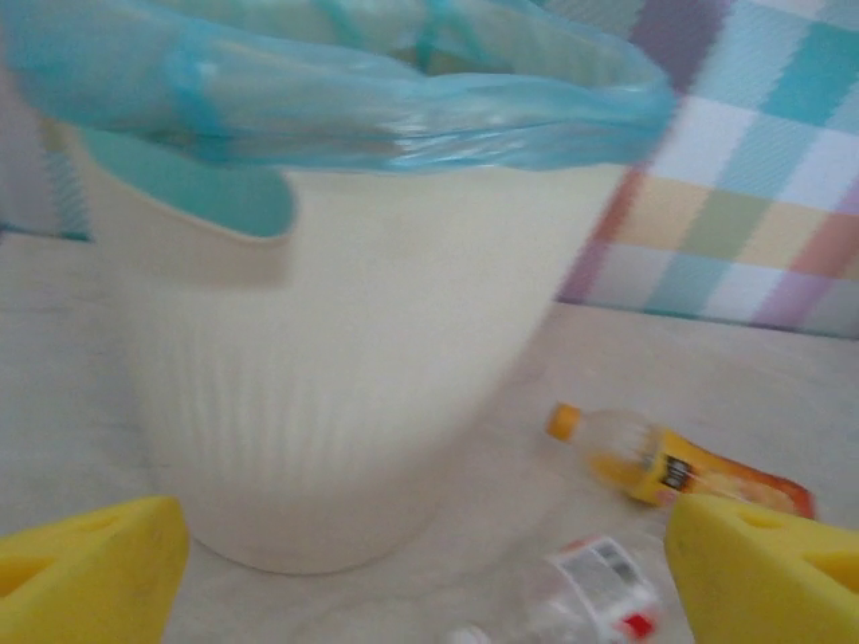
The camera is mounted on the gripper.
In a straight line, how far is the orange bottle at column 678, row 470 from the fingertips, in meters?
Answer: 0.365 meters
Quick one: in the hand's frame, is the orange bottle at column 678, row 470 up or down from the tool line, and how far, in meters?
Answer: down 0.200 meters
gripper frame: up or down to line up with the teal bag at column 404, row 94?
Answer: up
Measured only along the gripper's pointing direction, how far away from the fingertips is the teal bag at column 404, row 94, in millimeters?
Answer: 68 millimeters
